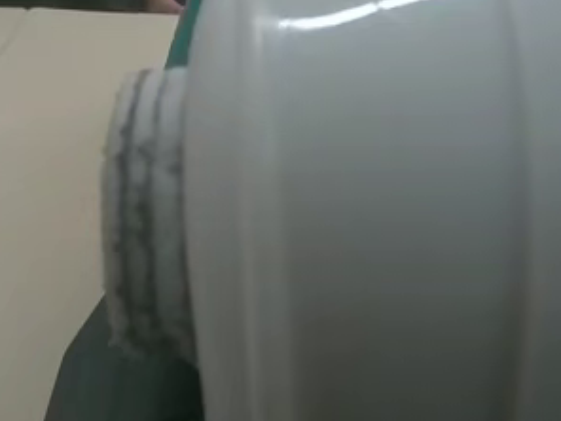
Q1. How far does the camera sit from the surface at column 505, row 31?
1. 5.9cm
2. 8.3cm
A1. 1

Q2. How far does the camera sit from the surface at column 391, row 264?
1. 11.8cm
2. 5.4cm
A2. 2

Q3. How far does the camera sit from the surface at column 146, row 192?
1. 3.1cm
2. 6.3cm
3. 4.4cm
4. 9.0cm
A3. 2

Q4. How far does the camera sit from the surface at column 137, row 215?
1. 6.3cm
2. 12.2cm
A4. 1

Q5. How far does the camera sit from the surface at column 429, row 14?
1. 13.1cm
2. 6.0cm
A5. 2

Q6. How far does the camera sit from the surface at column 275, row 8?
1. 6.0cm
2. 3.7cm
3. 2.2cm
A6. 1

